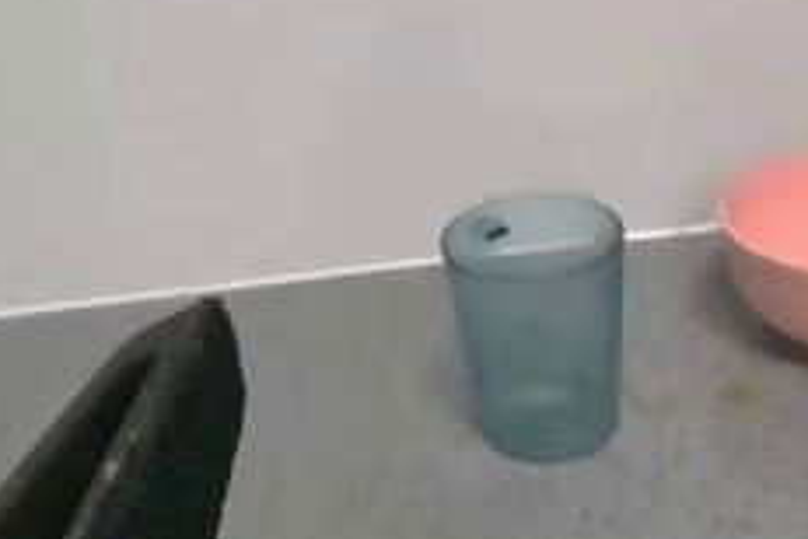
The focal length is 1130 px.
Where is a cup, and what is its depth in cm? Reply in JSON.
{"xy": [543, 411], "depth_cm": 53.8}
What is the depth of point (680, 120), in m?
0.707
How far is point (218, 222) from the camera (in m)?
0.709
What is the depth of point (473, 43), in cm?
66.9
